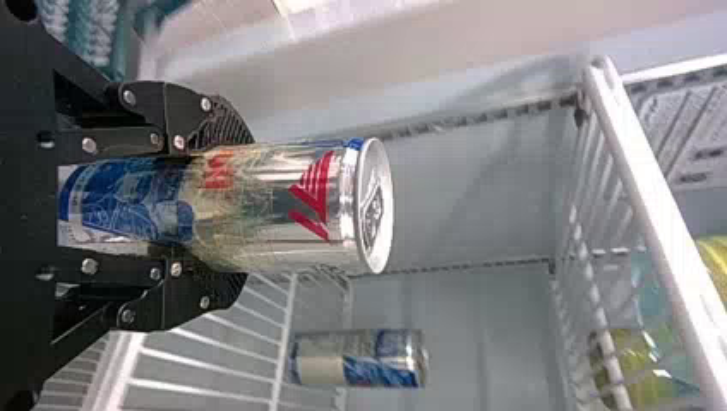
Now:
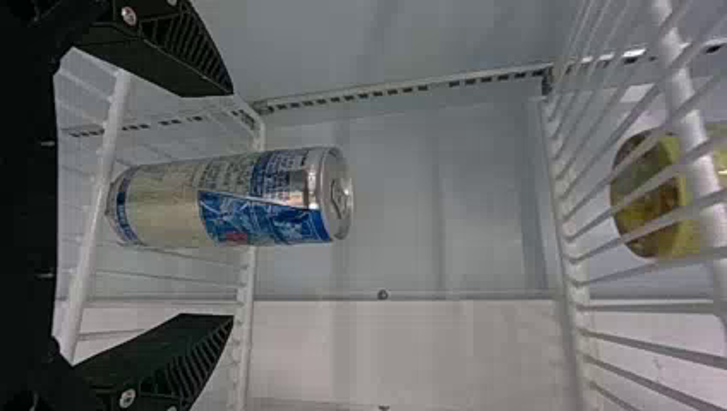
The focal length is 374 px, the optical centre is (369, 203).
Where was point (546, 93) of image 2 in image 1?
[552, 273]
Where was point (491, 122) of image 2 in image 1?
[516, 288]
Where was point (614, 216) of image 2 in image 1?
[594, 377]
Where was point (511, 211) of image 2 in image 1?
[537, 358]
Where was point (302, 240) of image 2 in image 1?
[401, 386]
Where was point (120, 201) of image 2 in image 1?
[293, 356]
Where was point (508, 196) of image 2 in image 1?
[533, 346]
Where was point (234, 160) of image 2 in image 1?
[362, 335]
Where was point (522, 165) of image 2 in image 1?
[541, 322]
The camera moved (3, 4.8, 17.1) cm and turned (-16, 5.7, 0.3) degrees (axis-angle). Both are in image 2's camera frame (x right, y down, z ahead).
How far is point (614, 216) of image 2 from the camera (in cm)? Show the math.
Same point in image 1: (594, 377)
Lens distortion: small
Corrected for the turn = (594, 377) rotated by (16, -5.7, -0.3) degrees = (531, 256)
Parallax in x = 531 - 614 = -83 px
Pixels from centre = 531 - 369 = 162 px
Depth = (focal length * move right - pixels from centre * move ahead) / parallax = (374 * 3 - 162 * 17.1) / (-83) = (1122 - 2770.2) / (-83) = -1648.2 / (-83) = 19.9 cm
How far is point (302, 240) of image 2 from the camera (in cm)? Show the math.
Same point in image 1: (401, 386)
Lens distortion: small
Corrected for the turn = (401, 386) rotated by (16, -5.7, -0.3) degrees = (363, 269)
Parallax in x = 363 - 302 = 61 px
Pixels from centre = 363 - 369 = -6 px
Depth = (focal length * move right - pixels from centre * move ahead) / parallax = (374 * 3 - (-6) * 17.1) / 61 = (1122 - (-102.6)) / 61 = 1224.6 / 61 = 20.1 cm
